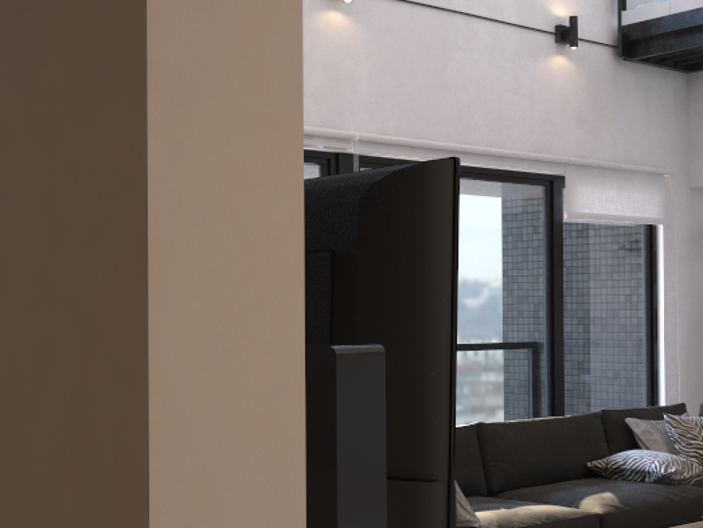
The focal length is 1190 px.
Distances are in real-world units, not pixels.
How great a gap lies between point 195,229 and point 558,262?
6.42 m

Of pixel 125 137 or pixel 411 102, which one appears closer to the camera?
pixel 125 137

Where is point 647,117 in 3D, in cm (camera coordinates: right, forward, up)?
(187, 758, 93)

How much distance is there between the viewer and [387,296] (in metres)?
2.12

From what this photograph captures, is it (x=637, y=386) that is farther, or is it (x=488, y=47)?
(x=637, y=386)

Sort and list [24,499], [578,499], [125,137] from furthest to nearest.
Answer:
[578,499] > [24,499] > [125,137]

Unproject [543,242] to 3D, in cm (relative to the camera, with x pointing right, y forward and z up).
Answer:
(113, 705, 13)

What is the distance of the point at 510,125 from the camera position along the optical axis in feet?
22.2

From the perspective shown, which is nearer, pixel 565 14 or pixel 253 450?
pixel 253 450

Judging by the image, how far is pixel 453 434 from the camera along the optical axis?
208 cm

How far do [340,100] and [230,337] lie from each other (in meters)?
5.26

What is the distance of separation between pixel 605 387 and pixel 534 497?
1.86m

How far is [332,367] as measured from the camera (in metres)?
1.34

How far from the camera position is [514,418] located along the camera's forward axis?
6836mm

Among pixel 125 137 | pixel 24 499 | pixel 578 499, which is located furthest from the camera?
pixel 578 499

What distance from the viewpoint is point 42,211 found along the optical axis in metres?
0.89

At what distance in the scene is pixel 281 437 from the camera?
0.83 metres

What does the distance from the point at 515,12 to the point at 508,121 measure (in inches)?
24.8

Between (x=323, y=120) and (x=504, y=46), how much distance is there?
1415mm

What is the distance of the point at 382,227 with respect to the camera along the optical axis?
7.02 feet

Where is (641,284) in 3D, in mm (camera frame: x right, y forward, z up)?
(1857, 7631, -130)

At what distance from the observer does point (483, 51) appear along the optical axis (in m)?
6.65

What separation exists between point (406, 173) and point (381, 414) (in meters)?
0.80
